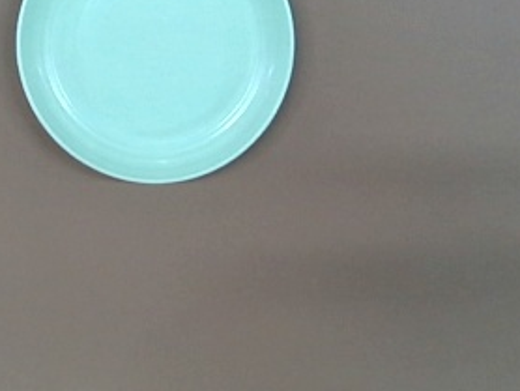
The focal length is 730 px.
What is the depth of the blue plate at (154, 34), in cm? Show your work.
Physical span ~ 19.7 cm
Edge pixels: (17, 43), (292, 43)
Span in pixels = 292 - 17 = 275 px
Depth = focal length * physical span / span in pixels = 730 * 19.7 / 275 = 52.3 cm
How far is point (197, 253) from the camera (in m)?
0.583
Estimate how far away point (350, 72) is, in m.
0.549
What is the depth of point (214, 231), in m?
0.578
